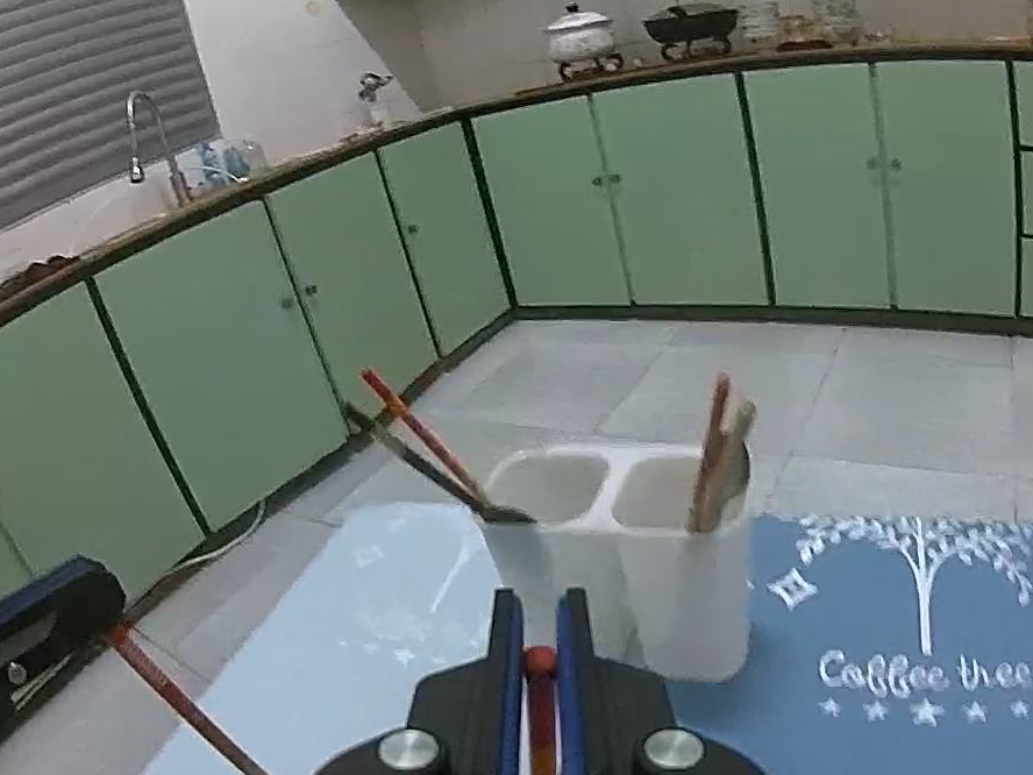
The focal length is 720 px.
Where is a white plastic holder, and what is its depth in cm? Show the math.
Pixel: (629, 562)
Opposite edges: (495, 560), (747, 563)
Apparent size = sqrt((747 - 495)^2 + (563 - 560)^2) = 252 px
True size ≈ 13.8 cm
Distance = focal length * true size / apparent size = 720 * 13.8 / 252 = 39.4 cm
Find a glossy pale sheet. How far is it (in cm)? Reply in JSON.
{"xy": [304, 725], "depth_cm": 43.5}
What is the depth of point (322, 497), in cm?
175.1
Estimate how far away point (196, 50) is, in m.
1.868
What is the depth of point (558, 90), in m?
1.961
